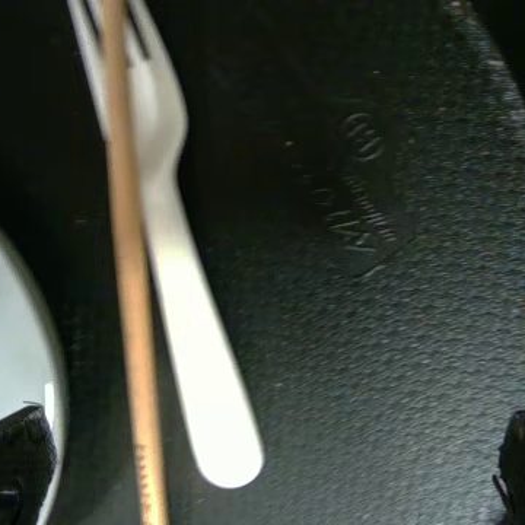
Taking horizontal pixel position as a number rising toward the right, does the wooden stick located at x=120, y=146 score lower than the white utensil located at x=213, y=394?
yes

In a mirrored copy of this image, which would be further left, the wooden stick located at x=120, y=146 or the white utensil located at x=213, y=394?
the white utensil

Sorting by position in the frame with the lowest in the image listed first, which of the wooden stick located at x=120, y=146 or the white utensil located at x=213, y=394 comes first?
the white utensil

